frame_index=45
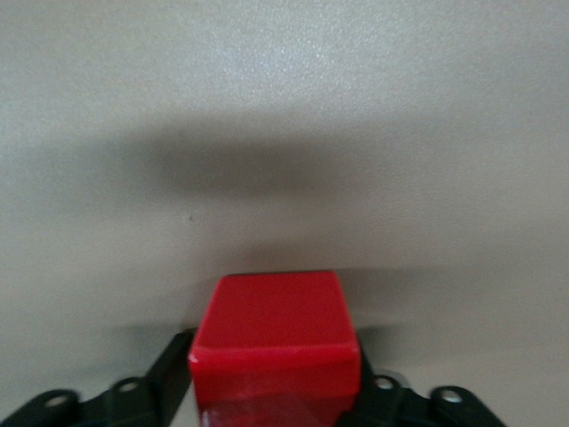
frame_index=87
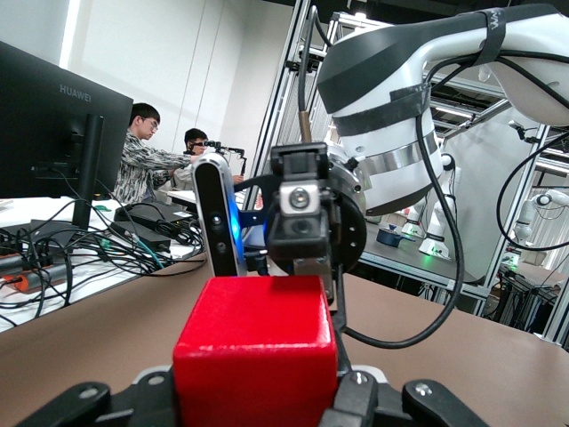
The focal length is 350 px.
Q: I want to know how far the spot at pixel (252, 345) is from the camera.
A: 4.2 inches
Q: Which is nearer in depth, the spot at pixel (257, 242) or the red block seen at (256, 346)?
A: The red block seen at (256, 346)
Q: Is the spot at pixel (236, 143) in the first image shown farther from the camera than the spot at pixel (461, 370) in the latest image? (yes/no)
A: No
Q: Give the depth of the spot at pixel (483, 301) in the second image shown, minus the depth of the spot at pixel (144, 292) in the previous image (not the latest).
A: 50.1 inches
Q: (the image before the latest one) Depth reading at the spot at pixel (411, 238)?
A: 5.6 inches
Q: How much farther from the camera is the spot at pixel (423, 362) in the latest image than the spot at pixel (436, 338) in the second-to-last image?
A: 22.0 inches
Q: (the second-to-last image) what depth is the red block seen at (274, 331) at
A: 4.5 inches
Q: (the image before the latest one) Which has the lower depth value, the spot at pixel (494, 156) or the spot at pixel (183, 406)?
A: The spot at pixel (494, 156)
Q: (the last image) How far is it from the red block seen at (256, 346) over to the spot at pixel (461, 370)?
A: 30.8 inches
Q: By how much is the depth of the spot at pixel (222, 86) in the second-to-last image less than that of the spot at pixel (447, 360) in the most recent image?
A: 24.9 inches
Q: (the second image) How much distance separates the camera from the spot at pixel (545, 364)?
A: 34.5 inches
